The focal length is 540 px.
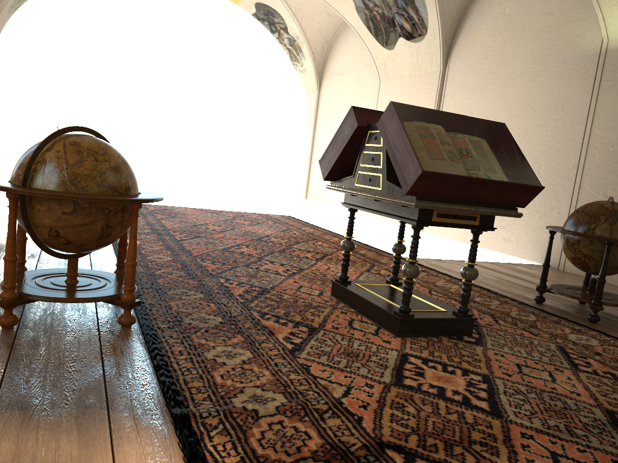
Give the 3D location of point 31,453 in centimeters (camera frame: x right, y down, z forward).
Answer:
(-119, 91, 230)

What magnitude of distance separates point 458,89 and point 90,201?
1146 centimetres

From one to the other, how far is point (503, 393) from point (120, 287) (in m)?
2.91

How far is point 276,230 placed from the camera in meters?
10.5

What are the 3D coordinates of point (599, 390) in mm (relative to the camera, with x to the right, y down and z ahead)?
(2084, 1068, 3838)

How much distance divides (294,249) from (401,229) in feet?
9.82

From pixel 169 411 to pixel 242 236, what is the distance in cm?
650

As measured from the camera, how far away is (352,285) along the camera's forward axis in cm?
551

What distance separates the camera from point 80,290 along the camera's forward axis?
3995mm

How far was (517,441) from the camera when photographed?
114 inches

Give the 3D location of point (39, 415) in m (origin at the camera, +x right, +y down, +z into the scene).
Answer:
(-1.32, 0.85, 2.62)

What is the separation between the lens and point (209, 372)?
3.32 m

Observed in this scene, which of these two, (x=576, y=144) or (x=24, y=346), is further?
(x=576, y=144)

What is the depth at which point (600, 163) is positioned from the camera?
949 cm

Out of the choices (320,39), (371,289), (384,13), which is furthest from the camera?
(320,39)

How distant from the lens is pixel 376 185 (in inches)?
187

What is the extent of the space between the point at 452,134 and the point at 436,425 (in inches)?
97.9

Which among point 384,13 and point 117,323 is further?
point 384,13

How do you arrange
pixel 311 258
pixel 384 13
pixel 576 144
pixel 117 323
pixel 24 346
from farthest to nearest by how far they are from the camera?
pixel 384 13 > pixel 576 144 > pixel 311 258 > pixel 117 323 > pixel 24 346

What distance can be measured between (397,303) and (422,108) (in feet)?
5.80

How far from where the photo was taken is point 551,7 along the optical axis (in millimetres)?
10791

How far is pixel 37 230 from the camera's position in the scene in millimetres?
3769

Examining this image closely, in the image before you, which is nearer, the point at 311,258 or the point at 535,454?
the point at 535,454
